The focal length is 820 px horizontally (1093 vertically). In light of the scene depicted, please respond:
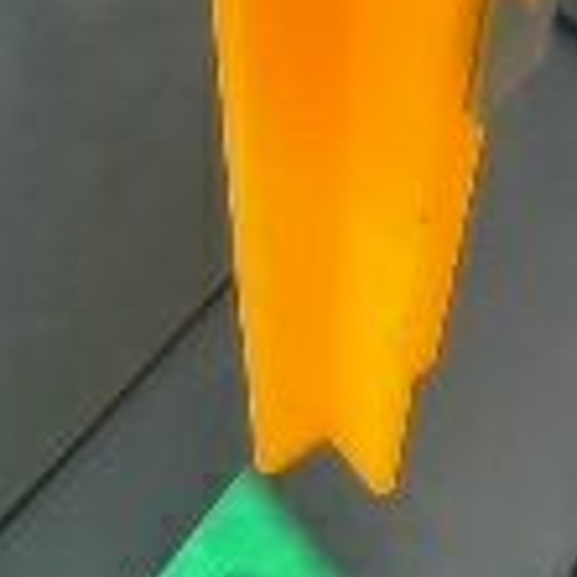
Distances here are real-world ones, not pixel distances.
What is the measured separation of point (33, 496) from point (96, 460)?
32 mm

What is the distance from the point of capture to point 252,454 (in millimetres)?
429

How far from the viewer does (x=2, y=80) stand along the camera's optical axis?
0.396 m

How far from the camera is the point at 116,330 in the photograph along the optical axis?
0.435m

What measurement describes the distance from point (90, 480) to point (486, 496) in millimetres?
198

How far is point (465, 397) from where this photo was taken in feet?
1.417

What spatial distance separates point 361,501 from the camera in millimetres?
415

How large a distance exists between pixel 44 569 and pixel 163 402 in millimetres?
81

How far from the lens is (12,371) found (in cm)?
41.3

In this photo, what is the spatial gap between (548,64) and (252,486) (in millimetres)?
295

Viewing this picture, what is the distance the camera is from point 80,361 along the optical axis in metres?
0.428

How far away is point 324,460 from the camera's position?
1.392 feet

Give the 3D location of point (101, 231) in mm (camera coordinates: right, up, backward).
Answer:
(-95, 23, -425)

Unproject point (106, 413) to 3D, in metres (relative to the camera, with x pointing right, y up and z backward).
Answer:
(-0.094, -0.047, -0.442)

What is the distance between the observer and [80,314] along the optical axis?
0.425m

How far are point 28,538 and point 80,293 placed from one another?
0.299 feet

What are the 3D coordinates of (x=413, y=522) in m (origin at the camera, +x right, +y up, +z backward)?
(0.062, -0.085, -0.409)

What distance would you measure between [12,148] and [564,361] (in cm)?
29.5
